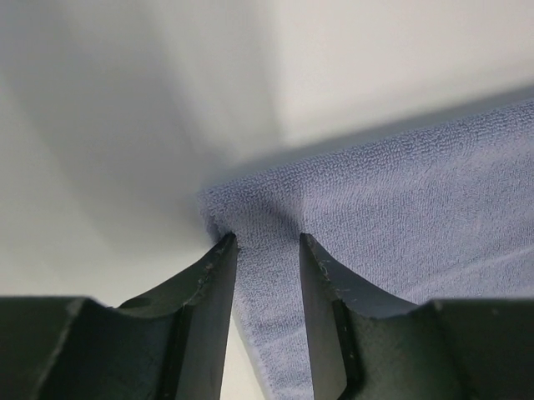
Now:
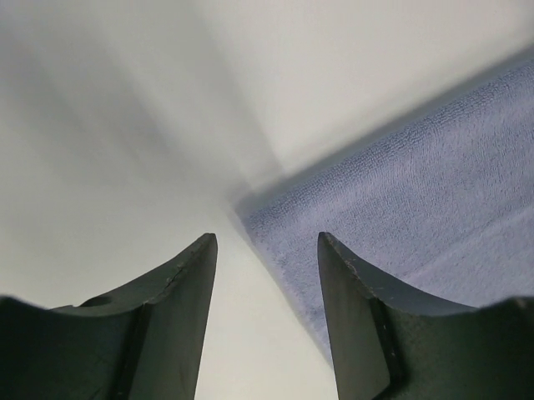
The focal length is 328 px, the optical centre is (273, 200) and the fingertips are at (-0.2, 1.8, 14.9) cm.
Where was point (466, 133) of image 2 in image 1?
[493, 154]
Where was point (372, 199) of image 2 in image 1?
[366, 206]
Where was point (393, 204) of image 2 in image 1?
[388, 218]
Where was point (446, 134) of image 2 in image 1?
[477, 150]
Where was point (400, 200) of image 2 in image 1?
[397, 215]
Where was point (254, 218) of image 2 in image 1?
[214, 196]
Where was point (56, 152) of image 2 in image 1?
out of view
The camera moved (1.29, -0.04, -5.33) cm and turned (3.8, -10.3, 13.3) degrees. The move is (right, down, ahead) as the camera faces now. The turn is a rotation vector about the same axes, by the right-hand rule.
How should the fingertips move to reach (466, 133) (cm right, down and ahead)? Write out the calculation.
In image 1: (493, 154)
Lens distortion: small
With the camera's turn undone = (493, 154) rotated by (-3.8, 10.3, -13.3) degrees = (569, 107)
Parallax in x = 569 - 466 = 103 px
Pixels from centre = 569 - 273 = 296 px
Depth = (focal length × move right - pixels from centre × move ahead) / parallax = (328 × 1.29 - 296 × (-5.33)) / 103 = (423.12 - (-1577.68)) / 103 = 2000.8 / 103 = 19.4 cm
Right of the camera = (x - centre x) × depth / focal length = (466 - 273) × 19.4 / 328 = 11.4 cm
Down from the camera = (y - centre y) × depth / focal length = (133 - 200) × 19.4 / 328 = -4.0 cm
From the fingertips = (right, down, depth) - fingertips = (11.4, -4.0, 19.4) - (-0.2, 1.8, 14.9) = (11.6, -5.8, 4.5) cm
Between the fingers? no
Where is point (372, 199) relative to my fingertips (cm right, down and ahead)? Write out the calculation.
In image 1: (366, 206)
Lens distortion: small
With the camera's turn undone = (366, 206) rotated by (-3.8, 10.3, -13.3) degrees = (435, 199)
Parallax in x = 435 - 372 = 63 px
Pixels from centre = 435 - 273 = 162 px
Depth = (focal length × move right - pixels from centre × move ahead) / parallax = (328 × 1.29 - 162 × (-5.33)) / 63 = (423.12 - (-863.46)) / 63 = 1286.58 / 63 = 20.4 cm
Right of the camera = (x - centre x) × depth / focal length = (372 - 273) × 20.4 / 328 = 6.2 cm
Down from the camera = (y - centre y) × depth / focal length = (199 - 200) × 20.4 / 328 = -0.1 cm
From the fingertips = (right, down, depth) - fingertips = (6.2, -0.1, 20.4) - (-0.2, 1.8, 14.9) = (6.4, -1.9, 5.5) cm
Between the fingers? no
